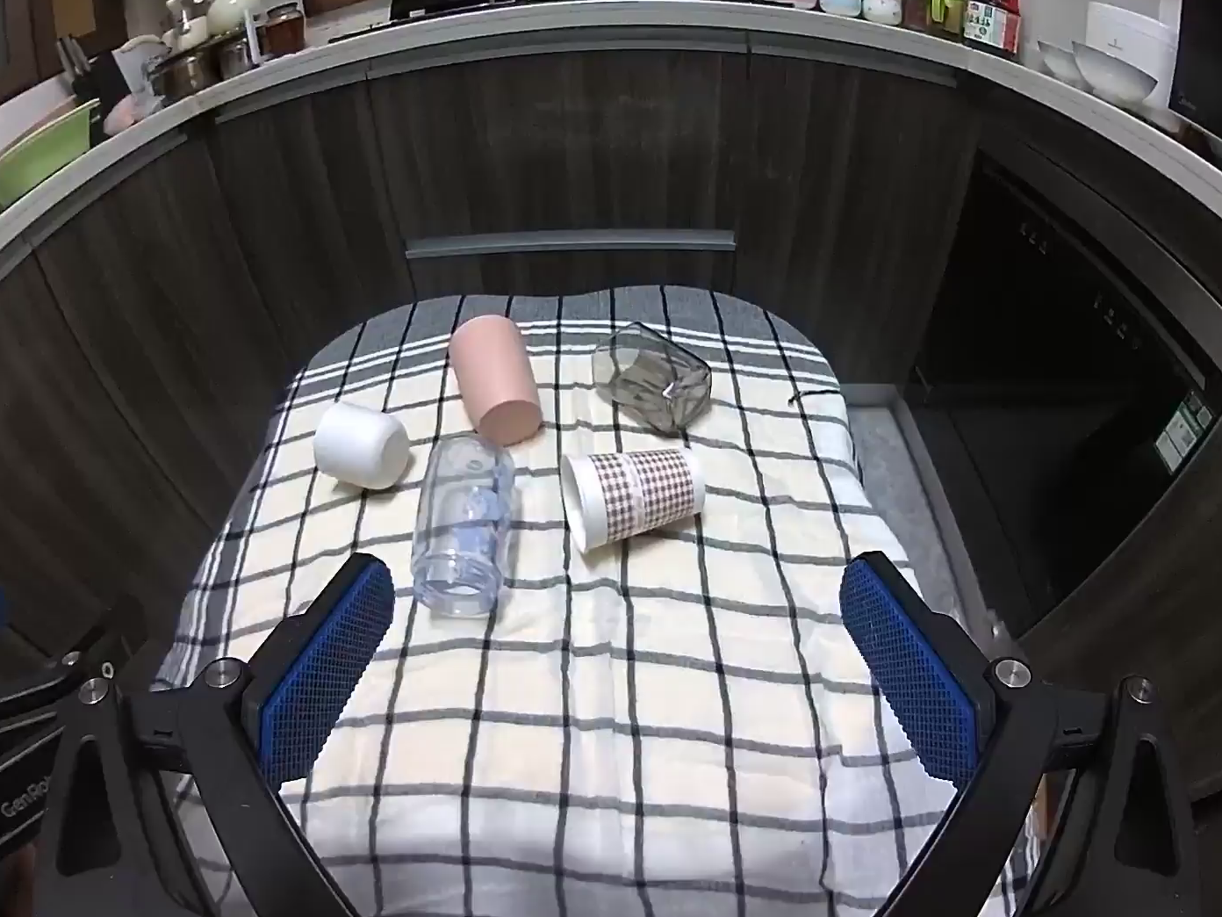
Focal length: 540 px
Would pushing the checked paper cup at x=615, y=494 away from the white cup at x=362, y=447 send it rightward in this image? Yes
Where would the white cup at x=362, y=447 land, bottom or top, once the image is given a quarter-turn counterclockwise? Bottom
